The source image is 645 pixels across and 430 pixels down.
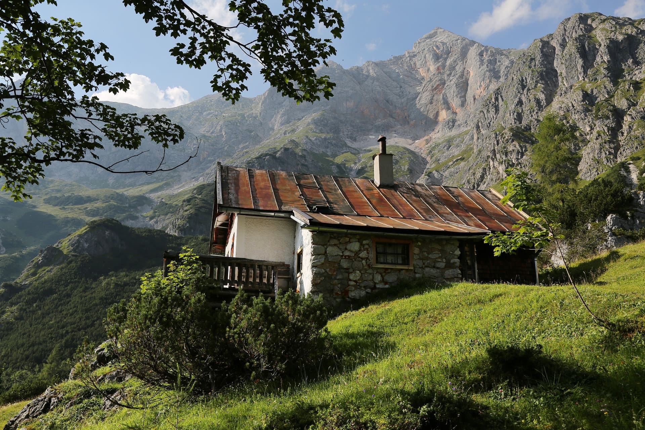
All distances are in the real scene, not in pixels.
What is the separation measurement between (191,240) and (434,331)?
66.3m

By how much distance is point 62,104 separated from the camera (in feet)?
20.9

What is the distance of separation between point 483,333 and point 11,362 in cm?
5044

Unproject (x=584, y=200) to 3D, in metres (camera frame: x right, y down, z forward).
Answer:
(17.20, -0.96, 26.56)

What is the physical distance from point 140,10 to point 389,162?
15.2 m

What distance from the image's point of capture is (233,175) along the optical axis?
17469mm

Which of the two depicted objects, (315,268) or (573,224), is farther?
(573,224)

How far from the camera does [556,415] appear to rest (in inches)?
166

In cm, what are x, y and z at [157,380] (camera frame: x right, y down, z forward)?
(-275, 275, 671)

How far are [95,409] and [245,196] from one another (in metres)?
8.70

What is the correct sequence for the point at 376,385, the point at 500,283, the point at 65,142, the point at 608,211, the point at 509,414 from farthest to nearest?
the point at 608,211 > the point at 500,283 > the point at 65,142 > the point at 376,385 > the point at 509,414

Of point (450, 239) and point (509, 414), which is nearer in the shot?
point (509, 414)

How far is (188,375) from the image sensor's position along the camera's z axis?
6664 mm

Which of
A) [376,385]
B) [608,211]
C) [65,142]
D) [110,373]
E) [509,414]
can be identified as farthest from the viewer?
[608,211]

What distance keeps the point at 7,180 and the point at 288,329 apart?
5391mm

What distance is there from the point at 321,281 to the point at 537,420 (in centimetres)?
821

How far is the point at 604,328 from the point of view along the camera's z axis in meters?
6.15

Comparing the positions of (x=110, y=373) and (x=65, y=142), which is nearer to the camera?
(x=65, y=142)

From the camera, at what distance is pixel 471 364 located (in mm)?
5535

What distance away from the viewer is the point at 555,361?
5.19 metres

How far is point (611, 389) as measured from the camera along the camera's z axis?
4.45 metres

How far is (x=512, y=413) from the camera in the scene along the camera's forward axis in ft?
14.6

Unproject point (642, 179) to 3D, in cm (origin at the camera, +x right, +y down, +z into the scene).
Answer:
(3860, -423, 4878)
